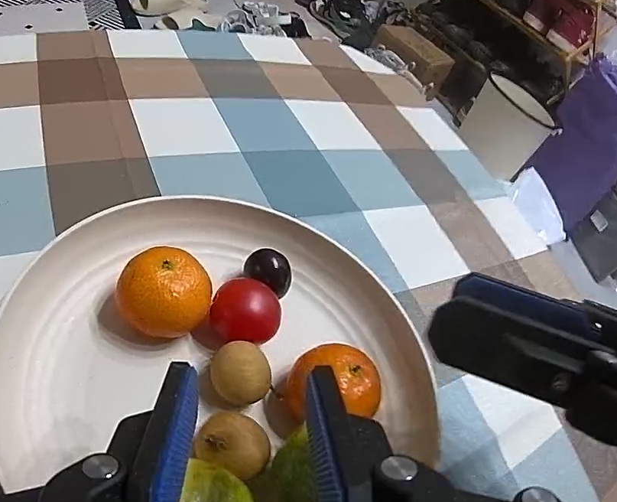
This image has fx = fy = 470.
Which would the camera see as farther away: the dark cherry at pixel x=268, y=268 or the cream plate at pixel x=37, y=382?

dark cherry

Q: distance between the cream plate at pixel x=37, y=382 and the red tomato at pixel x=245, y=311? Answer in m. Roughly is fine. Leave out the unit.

0.09

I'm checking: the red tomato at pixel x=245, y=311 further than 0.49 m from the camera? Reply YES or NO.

NO.

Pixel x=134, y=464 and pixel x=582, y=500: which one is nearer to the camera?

pixel x=134, y=464

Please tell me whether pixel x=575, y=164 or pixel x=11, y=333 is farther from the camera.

pixel x=575, y=164

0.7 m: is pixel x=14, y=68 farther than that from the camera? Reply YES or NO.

NO.

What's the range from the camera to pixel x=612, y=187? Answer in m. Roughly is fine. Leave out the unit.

1.25

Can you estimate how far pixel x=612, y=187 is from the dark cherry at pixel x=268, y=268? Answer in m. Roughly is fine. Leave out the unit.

1.44

